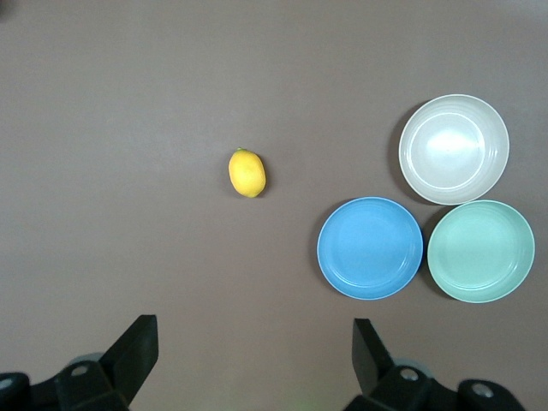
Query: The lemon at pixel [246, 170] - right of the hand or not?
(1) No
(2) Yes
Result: 1
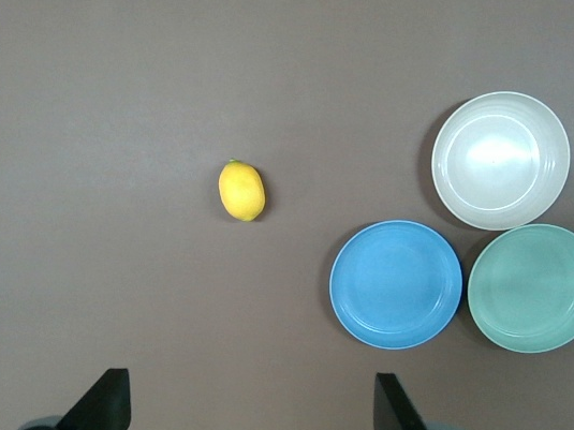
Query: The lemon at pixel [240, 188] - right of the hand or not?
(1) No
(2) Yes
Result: 1
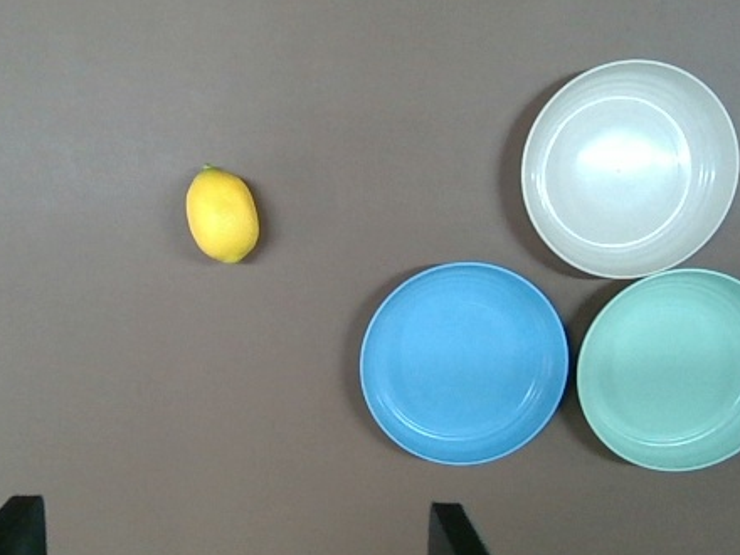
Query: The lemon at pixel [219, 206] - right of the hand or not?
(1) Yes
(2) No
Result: 2
